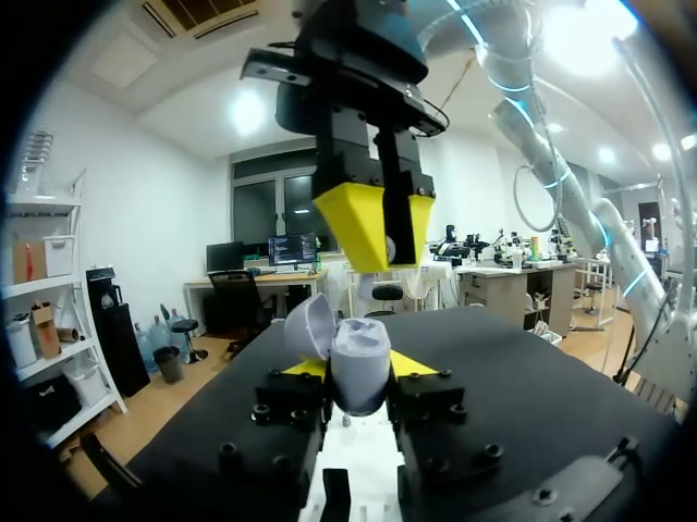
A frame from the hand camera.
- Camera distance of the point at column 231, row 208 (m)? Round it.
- approximately 3.02 metres
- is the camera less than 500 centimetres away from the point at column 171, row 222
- yes
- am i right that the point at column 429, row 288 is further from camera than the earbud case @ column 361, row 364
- yes
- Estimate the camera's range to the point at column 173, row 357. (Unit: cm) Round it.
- approximately 132 centimetres
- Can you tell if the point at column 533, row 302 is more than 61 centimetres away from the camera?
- yes
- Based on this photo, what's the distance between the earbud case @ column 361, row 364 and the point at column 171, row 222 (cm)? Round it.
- approximately 291 centimetres
